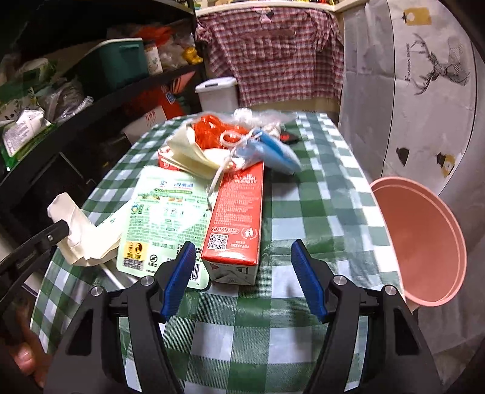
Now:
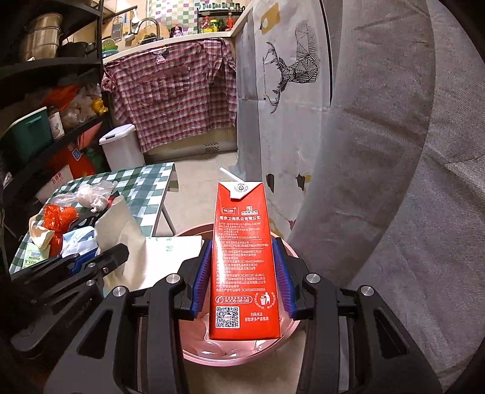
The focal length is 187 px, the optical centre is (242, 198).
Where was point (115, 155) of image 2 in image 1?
[213, 105]
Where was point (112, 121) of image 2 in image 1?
[206, 73]
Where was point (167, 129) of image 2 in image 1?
[269, 89]
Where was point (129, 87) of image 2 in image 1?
[228, 41]
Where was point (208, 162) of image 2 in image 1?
hidden
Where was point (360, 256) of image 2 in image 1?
out of view
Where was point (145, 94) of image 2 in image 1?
[247, 50]
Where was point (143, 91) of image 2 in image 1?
[246, 47]
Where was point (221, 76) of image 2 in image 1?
[327, 47]
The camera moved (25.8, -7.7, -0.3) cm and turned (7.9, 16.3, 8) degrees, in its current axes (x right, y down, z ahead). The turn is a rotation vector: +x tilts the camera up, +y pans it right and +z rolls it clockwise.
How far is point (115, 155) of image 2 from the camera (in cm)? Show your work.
Match in image 1: (213, 105)
Lens distortion: too large to triangulate
Depth by eye ~ 83.4 cm
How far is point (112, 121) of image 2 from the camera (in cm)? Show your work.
Match in image 1: (206, 73)
Lens distortion: too large to triangulate
Depth by eye ~ 90.8 cm
